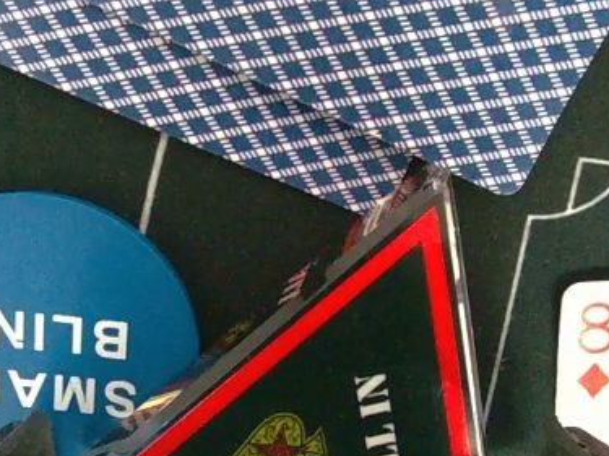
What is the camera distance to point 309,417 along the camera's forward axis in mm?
88

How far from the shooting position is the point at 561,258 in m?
0.10

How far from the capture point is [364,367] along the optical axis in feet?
0.28

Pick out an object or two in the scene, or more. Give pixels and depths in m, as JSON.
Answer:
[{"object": "red triangle marker", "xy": [323, 412], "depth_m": 0.088}, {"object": "blue SMALL BLIND disc", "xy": [15, 317], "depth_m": 0.092}]

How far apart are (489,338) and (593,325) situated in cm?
1.6

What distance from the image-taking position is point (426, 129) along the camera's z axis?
0.290 feet

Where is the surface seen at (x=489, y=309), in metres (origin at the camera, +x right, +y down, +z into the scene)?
(0.028, 0.013, 0.098)

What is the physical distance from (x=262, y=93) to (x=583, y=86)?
0.151 feet

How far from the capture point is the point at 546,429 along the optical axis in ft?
0.30

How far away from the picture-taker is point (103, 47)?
86 mm

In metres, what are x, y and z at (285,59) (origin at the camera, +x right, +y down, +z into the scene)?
(-0.003, -0.023, 0.086)

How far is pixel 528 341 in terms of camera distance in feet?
0.33

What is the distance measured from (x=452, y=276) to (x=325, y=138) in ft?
0.08

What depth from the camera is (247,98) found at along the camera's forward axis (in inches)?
3.46
